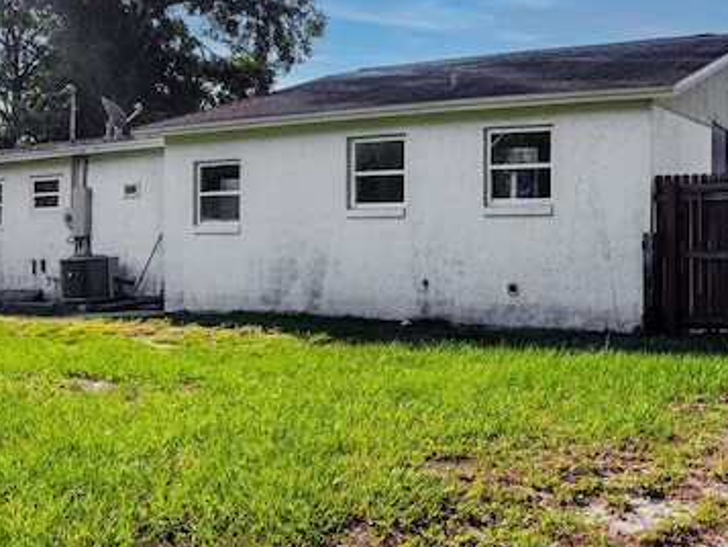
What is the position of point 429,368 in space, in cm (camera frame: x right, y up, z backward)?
(58, -84, -807)

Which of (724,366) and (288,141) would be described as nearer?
(724,366)

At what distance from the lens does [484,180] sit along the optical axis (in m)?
12.3

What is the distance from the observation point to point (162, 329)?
41.8ft

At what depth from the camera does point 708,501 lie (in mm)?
4219

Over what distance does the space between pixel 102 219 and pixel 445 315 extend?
877 cm

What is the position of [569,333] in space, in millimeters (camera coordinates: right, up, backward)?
(2561, -750, -11193)

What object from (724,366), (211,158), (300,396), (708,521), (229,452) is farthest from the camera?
(211,158)

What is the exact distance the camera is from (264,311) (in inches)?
585

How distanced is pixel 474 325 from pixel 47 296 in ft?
34.7

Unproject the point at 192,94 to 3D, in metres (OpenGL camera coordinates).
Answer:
(-6.52, 6.84, -35.52)

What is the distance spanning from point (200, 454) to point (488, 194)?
26.2ft

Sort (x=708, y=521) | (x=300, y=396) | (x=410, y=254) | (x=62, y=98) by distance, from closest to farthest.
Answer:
(x=708, y=521)
(x=300, y=396)
(x=410, y=254)
(x=62, y=98)

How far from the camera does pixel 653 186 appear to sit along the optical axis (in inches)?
434

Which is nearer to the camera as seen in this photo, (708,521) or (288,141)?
(708,521)

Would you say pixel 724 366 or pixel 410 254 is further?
pixel 410 254

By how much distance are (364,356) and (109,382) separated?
242cm

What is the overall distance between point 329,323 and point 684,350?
5230 millimetres

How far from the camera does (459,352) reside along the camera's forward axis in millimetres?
9108

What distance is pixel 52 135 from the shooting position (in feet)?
112

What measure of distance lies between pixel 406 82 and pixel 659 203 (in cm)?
547

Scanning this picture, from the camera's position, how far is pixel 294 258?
1447 cm

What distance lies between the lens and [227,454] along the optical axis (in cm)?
500
